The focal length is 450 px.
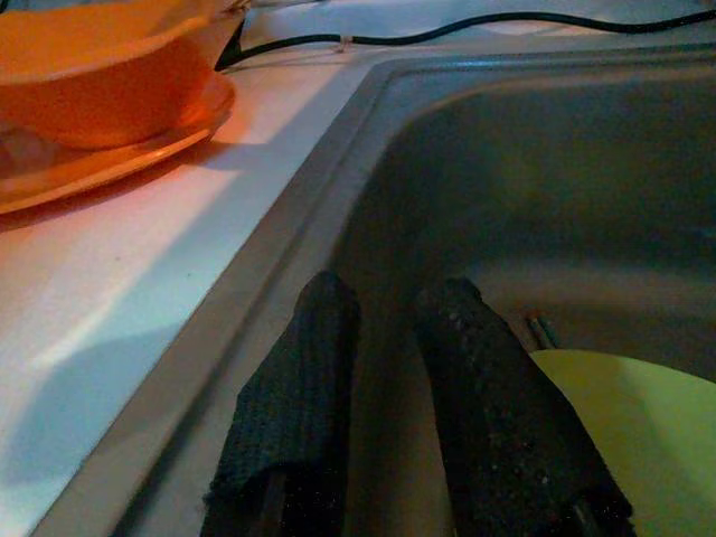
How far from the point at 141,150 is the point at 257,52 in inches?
7.95

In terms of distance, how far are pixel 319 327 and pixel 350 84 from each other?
0.274m

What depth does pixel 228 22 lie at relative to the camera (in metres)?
0.222

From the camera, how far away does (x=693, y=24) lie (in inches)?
12.41

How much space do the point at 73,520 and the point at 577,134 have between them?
319 millimetres

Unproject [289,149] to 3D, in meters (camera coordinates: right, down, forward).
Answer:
(-0.037, -0.061, 0.243)

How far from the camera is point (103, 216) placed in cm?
20.5

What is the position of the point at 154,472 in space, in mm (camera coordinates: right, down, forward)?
(-46, 48, 102)

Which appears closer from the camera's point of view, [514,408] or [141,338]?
[514,408]

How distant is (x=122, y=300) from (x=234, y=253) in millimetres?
42

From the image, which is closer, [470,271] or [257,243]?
[257,243]

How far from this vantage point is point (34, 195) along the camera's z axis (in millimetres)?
201

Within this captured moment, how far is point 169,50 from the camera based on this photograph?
20.0 centimetres

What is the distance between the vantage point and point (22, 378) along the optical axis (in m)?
0.133

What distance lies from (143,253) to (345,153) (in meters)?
0.106

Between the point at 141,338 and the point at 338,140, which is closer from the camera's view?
the point at 141,338

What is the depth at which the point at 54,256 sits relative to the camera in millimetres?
183

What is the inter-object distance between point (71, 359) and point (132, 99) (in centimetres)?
13.1

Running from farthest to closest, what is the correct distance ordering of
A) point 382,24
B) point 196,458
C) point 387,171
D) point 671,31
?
1. point 382,24
2. point 671,31
3. point 387,171
4. point 196,458

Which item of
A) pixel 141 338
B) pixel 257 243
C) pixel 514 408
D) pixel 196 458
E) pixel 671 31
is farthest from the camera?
pixel 671 31

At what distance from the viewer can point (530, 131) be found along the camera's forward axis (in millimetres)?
295

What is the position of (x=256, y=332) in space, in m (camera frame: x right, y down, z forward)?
(-0.030, 0.021, 0.135)

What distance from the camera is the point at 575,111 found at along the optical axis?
0.288 meters
